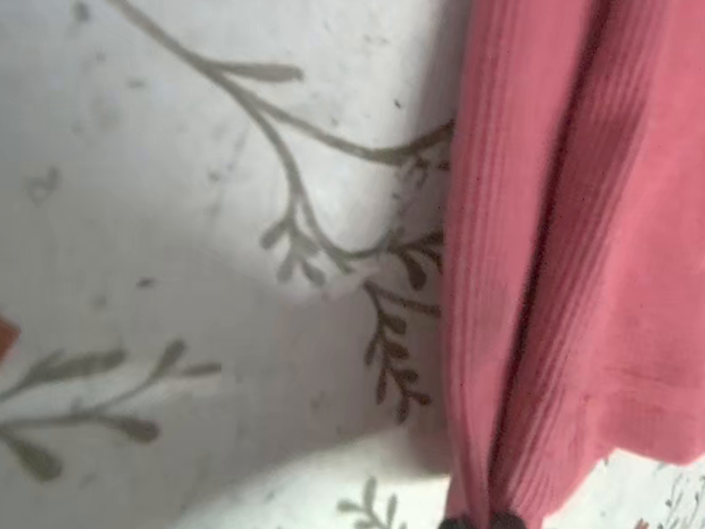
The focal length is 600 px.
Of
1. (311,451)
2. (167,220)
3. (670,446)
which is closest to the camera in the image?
(167,220)

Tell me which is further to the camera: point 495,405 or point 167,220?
point 495,405

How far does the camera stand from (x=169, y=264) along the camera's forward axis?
80mm

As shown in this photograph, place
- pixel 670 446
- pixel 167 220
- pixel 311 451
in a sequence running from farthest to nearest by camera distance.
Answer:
pixel 670 446
pixel 311 451
pixel 167 220

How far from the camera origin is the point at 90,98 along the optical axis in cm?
6.9

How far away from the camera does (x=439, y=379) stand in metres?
0.11

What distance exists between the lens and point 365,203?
0.09m

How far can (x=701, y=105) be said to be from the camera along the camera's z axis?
108 millimetres

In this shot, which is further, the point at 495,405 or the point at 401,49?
the point at 495,405

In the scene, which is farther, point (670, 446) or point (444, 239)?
point (670, 446)

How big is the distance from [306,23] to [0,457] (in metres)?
0.06

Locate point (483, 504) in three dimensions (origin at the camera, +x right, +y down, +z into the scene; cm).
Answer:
(2.2, 3.6, 9.9)

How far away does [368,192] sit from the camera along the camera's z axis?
0.09 metres

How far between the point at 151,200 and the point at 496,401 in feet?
0.20

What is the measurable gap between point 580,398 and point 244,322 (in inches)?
2.86

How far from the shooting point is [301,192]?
0.08m

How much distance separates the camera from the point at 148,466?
89mm

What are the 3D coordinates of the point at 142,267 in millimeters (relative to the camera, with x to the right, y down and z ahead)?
(-23, 0, 79)

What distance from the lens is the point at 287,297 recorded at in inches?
3.50

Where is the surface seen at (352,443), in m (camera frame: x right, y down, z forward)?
(0.001, 0.027, 0.105)

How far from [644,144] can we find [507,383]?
0.05m
